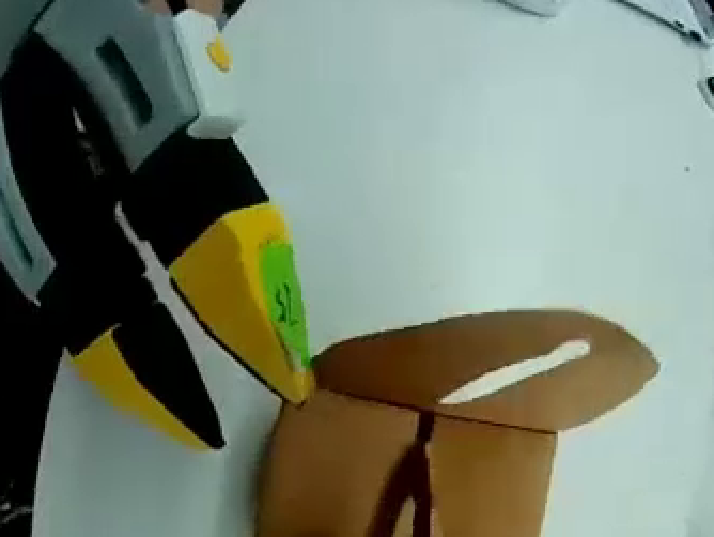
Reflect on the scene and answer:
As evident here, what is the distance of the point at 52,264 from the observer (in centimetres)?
10.6

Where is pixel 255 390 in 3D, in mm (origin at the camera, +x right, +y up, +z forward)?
(-52, -60, 219)

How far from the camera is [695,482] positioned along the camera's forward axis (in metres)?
0.210

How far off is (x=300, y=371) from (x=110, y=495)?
16.8 centimetres

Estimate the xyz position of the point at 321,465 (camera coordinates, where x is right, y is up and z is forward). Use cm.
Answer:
(-1.3, -6.3, 13.7)

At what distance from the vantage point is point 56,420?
0.206 meters

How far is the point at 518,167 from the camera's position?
0.279m

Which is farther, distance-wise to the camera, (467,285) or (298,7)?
(298,7)

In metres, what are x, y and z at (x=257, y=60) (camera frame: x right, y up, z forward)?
(-0.074, 0.153, 0.299)

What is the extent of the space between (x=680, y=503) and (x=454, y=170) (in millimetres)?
263

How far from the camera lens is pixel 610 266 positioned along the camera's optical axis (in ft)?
0.850

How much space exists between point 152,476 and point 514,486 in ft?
0.583

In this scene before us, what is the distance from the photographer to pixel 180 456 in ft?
0.672

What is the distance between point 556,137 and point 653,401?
0.630ft

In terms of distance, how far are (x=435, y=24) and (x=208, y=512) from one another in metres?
0.370

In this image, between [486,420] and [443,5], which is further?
[443,5]

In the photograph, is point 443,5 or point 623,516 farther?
point 443,5

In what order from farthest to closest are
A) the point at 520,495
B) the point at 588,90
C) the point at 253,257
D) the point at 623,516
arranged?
the point at 588,90 > the point at 623,516 > the point at 520,495 > the point at 253,257

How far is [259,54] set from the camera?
302mm

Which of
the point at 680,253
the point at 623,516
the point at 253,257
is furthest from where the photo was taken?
the point at 680,253

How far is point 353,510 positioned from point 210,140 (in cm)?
11.7

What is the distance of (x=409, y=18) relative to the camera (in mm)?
327

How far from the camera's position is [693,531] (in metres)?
0.198
